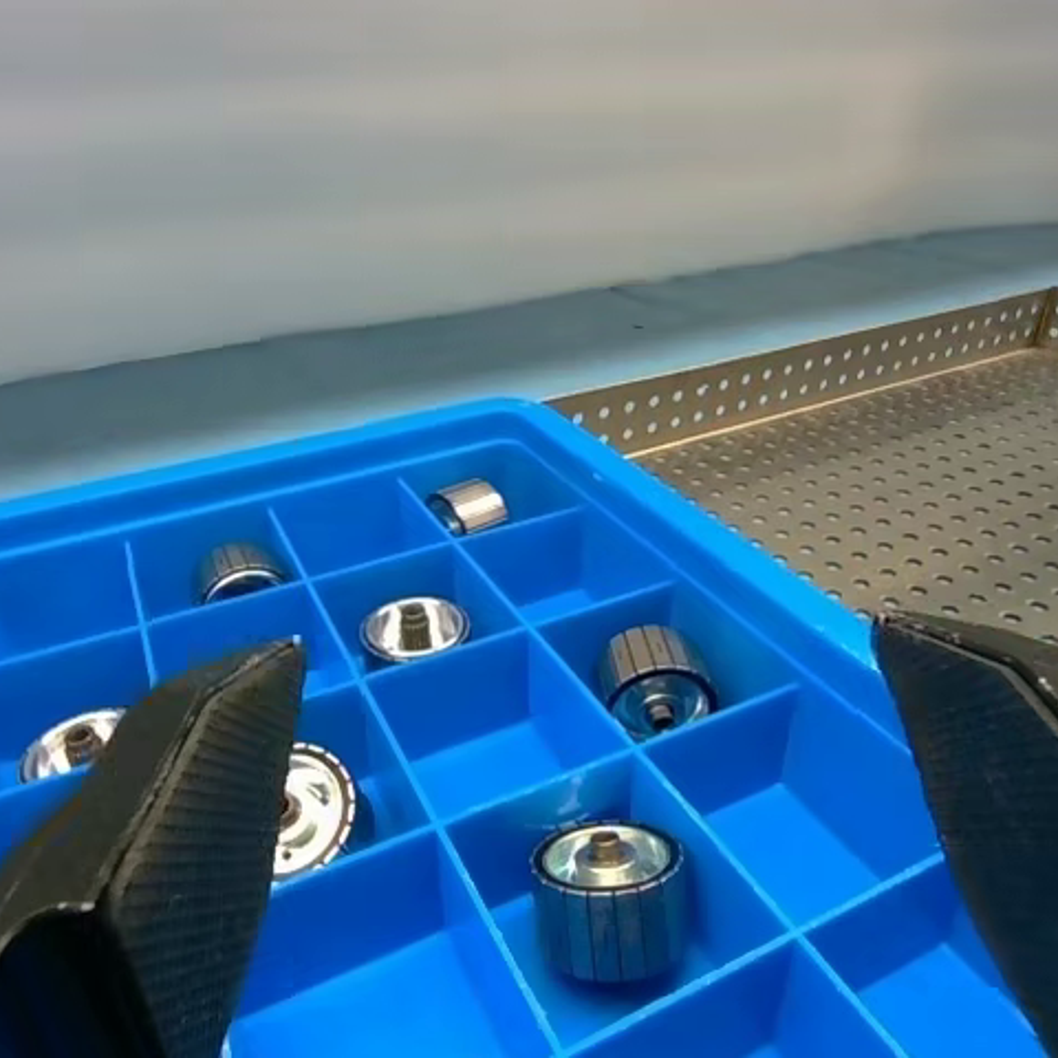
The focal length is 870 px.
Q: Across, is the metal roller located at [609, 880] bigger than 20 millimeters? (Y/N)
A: Y.
